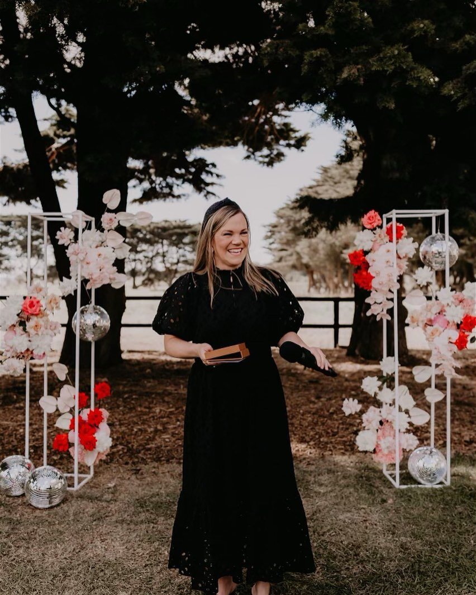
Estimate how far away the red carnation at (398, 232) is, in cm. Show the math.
Edge pixels: (385, 232), (406, 232)
Actual size ≈ 16.8 cm
Apparent size = 406 - 385 = 21 px
Focal length ≈ 550 px
Distance from the camera = focal length × actual size / apparent size = 550 × 16.8 / 21 = 440.0 cm
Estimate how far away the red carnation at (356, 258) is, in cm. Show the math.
Edge pixels: (348, 260), (365, 255)
Actual size ≈ 14.7 cm
Apparent size = √((365 - 348)² + (260 - 255)²) = 18 px
Distance from the camera = focal length × actual size / apparent size = 550 × 14.7 / 18 = 449.2 cm
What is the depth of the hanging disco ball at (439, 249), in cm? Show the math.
Edge pixels: (419, 252), (459, 252)
Actual size ≈ 31.2 cm
Apparent size = 459 - 419 = 40 px
Distance from the camera = focal length × actual size / apparent size = 550 × 31.2 / 40 = 429.0 cm
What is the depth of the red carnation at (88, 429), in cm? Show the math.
Edge pixels: (78, 429), (96, 429)
Actual size ≈ 14.2 cm
Apparent size = 96 - 78 = 18 px
Distance from the camera = focal length × actual size / apparent size = 550 × 14.2 / 18 = 433.9 cm
